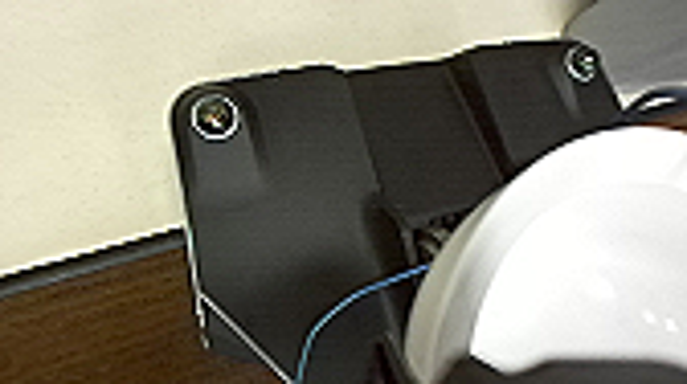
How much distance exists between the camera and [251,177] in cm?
43.0

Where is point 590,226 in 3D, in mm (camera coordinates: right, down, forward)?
(107, 15, 160)

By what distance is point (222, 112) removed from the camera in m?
0.43

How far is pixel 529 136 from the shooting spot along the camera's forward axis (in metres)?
0.52

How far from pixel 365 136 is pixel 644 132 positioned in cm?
36.9

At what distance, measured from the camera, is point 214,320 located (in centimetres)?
38.3

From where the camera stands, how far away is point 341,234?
425mm

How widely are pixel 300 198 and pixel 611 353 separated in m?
0.33

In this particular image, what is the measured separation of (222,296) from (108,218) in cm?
37.3

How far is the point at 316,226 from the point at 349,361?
0.481 ft

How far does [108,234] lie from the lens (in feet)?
2.09

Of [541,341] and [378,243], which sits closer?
[541,341]

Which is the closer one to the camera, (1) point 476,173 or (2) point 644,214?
(2) point 644,214

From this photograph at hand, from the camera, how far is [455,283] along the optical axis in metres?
0.16

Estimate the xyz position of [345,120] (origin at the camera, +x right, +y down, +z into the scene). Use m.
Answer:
(0.003, -0.091, 0.468)

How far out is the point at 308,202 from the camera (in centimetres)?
43.2

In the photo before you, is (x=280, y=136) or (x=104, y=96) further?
(x=104, y=96)
